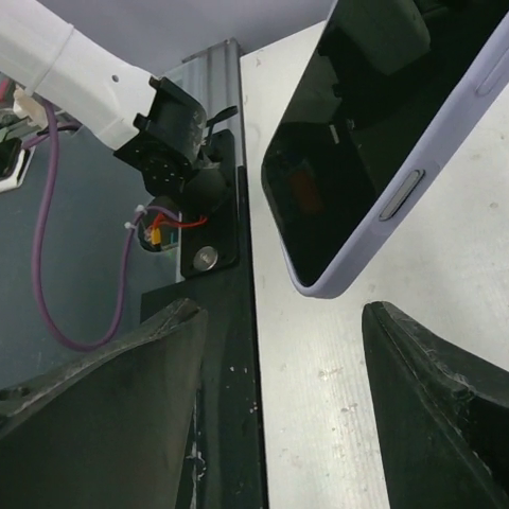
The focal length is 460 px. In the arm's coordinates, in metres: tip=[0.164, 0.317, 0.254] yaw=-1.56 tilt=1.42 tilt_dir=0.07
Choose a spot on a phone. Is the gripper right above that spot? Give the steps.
Phone: at (353, 106)
Going straight down, the gripper lands at: (412, 435)
Gap right in the picture ≈ 0.036 m (measured in the arm's xy plane; from this camera angle, the point appears left of the landing spot)
Gap up in the picture ≈ 0.050 m
Picture right, in the arm's axes = (cos(yaw), sin(yaw)) = (cos(-1.56), sin(-1.56)) = (0.011, -1.000)
Picture up, in the arm's axes = (-sin(yaw), cos(yaw)) = (1.000, 0.011)
Move = gap right × picture right + gap up × picture up = 0.036 × (0.011, -1.000) + 0.050 × (1.000, 0.011) = (0.050, -0.035) m
Goal = tip + move = (0.164, 0.317) + (0.050, -0.035) = (0.214, 0.282) m
Distance to move = √(0.050² + (-0.035)²) = 0.061 m
Lined up (within 0.02 m)? 0.061 ≥ 0.02, so no
